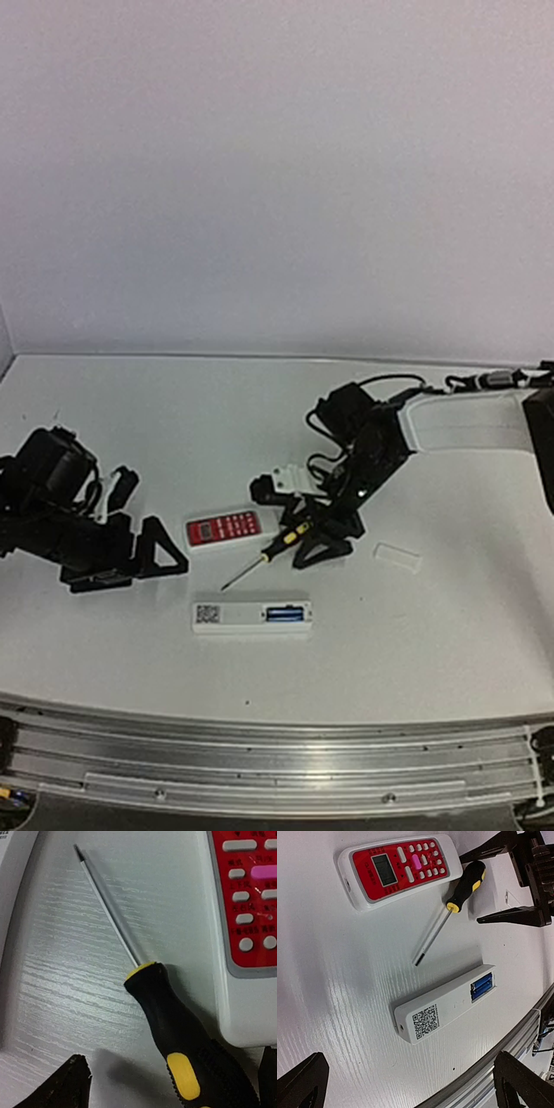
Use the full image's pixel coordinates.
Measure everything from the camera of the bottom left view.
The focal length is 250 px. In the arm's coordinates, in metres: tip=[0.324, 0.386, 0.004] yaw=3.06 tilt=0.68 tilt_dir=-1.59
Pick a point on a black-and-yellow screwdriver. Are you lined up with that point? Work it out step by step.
Black-and-yellow screwdriver: pixel (179, 1050)
Where the gripper would land if lowered straight down: (172, 1068)
Error right in the picture ~ 0.004 m
Error up in the picture ~ 0.010 m
Picture right, in the arm's axes = (cos(yaw), sin(yaw)) = (cos(3.06), sin(3.06)) = (-0.997, 0.082)
Picture up, in the arm's axes = (-sin(yaw), cos(yaw)) = (-0.082, -0.997)
Move = error right * picture right + error up * picture up = 0.004 * (-0.997, 0.082) + 0.010 * (-0.082, -0.997) = (-0.005, -0.010) m
Target = tip + move = (0.324, 0.386) + (-0.005, -0.010) = (0.319, 0.376) m
Distance to move = sqrt((-0.005)**2 + (-0.010)**2) = 0.011 m
Lined up (within 0.02 m)? 0.011 < 0.02, so yes
